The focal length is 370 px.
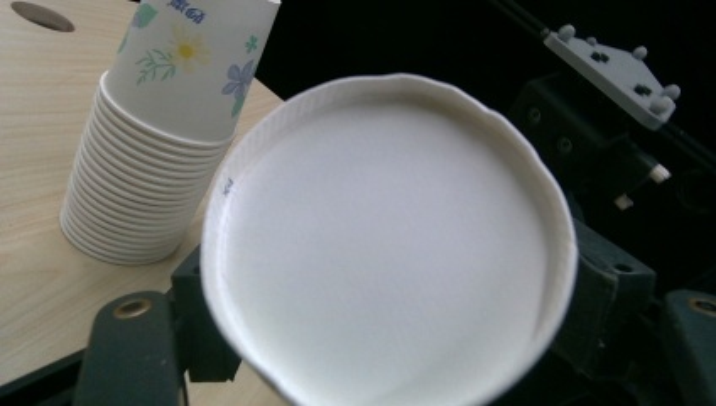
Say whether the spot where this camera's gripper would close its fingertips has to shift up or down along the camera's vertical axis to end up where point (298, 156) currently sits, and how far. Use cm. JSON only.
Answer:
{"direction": "up", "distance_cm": 1.8}

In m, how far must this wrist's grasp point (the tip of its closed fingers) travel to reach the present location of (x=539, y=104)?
0.090

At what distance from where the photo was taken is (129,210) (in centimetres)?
20.5

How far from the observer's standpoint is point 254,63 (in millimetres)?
191

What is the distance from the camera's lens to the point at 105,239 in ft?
0.705

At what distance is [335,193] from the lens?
0.252ft

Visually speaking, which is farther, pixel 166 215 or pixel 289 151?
pixel 166 215

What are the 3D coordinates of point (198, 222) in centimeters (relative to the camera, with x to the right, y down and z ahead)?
(-12.9, 1.5, 29.4)

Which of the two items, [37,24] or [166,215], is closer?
[166,215]

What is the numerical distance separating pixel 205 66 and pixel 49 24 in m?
0.341

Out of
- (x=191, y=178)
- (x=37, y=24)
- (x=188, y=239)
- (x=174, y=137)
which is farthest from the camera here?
(x=37, y=24)

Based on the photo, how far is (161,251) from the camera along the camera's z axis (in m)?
0.239

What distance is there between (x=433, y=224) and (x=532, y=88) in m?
0.110

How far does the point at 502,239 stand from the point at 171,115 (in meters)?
0.170

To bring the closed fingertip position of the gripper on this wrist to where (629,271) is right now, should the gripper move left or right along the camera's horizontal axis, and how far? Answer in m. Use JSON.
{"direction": "right", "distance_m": 0.042}

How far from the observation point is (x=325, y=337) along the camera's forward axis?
0.069m

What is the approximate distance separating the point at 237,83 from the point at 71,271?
0.145m

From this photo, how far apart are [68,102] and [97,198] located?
6.60 inches

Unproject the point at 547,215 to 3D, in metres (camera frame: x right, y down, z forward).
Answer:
(0.037, 0.002, 0.071)

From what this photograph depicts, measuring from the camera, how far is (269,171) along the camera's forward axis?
8.0 cm

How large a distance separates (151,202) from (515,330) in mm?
204

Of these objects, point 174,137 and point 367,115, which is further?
point 174,137

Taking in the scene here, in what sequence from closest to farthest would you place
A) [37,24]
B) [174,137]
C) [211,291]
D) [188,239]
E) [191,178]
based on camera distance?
[211,291], [174,137], [191,178], [188,239], [37,24]

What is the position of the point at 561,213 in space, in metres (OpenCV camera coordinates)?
(0.039, 0.002, 0.069)

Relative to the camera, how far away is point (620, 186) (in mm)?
146

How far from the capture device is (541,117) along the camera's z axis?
5.99 inches

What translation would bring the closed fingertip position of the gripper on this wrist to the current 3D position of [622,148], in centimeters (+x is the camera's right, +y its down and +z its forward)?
(9.4, -2.9, 2.9)
